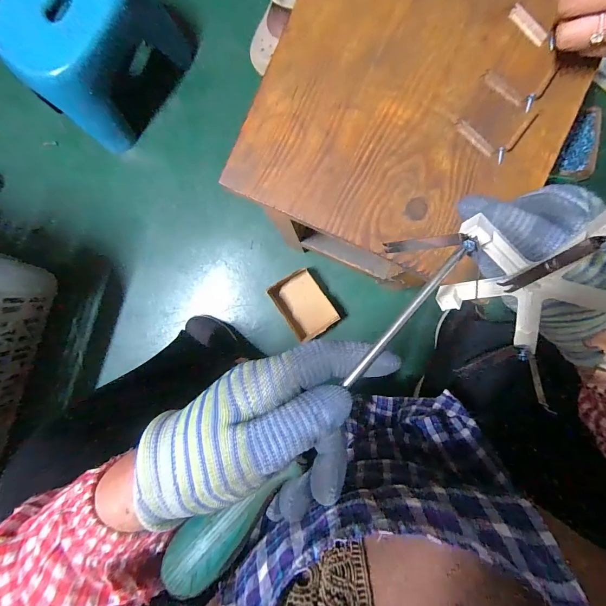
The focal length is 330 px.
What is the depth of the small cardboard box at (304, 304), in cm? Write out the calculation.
Edge pixels: (286, 277), (324, 333)
Physical span ≈ 14.9 cm
Apparent span = sqrt((324 - 286)^2 + (333 - 277)^2) = 68 px
Distance from the camera = focal length * physical span / apparent span = 330 * 14.9 / 68 = 72.3 cm
